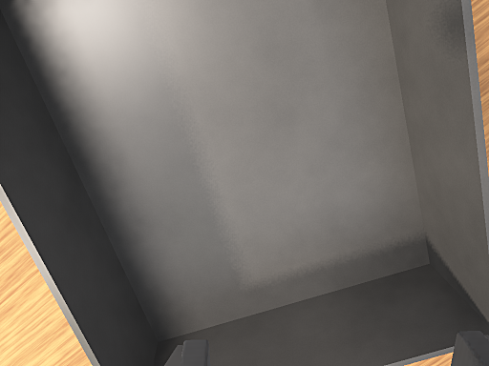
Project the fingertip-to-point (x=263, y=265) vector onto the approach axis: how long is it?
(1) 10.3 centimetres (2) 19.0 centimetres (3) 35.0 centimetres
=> 2
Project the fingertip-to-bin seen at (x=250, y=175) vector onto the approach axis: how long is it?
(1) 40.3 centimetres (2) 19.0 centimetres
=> 2
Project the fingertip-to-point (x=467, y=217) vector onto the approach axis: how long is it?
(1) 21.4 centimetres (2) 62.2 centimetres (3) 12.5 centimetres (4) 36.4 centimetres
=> 3
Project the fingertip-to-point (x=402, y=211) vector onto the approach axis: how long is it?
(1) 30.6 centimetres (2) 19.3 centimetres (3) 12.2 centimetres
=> 2
